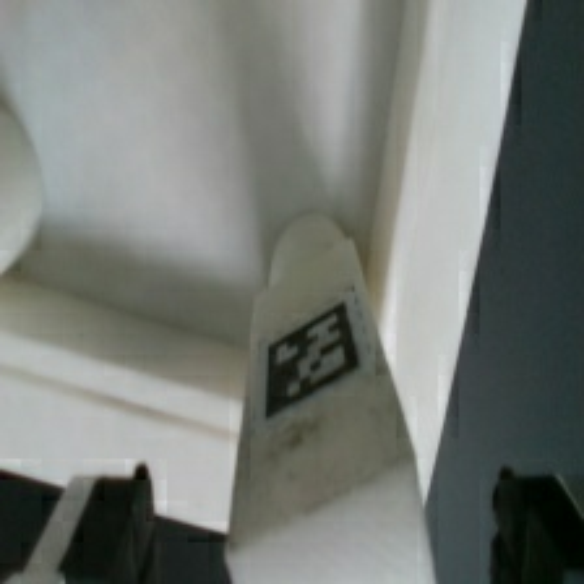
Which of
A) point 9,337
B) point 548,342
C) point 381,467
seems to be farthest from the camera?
point 548,342

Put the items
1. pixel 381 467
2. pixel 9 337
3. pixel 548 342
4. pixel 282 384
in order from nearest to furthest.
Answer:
1. pixel 381 467
2. pixel 282 384
3. pixel 9 337
4. pixel 548 342

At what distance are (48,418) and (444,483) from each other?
15.6 cm

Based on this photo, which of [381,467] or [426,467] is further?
[426,467]

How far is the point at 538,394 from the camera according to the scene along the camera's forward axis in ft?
0.57

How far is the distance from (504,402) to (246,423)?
0.13 metres

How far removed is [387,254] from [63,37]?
117 mm

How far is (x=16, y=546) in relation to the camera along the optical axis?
178 millimetres

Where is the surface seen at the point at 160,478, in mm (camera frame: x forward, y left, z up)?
(143, 47, -37)

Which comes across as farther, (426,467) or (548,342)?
(548,342)

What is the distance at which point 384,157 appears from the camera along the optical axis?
0.487ft

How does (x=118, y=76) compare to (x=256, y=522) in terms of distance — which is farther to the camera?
(x=118, y=76)

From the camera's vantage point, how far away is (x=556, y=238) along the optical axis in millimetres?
162

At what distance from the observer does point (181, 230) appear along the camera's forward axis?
0.16 meters

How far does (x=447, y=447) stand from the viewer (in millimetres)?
178

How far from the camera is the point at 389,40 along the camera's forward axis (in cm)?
14.5

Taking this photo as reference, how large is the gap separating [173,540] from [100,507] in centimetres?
11.6

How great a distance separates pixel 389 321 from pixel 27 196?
5.06 inches

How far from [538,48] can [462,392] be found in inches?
3.11

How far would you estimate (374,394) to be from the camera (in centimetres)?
8.0

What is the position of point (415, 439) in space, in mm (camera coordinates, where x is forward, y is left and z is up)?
(142, -41, -30)

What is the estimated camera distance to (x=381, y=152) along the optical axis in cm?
15.2

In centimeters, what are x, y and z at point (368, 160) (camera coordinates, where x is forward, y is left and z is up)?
(15.3, -2.7, 2.7)
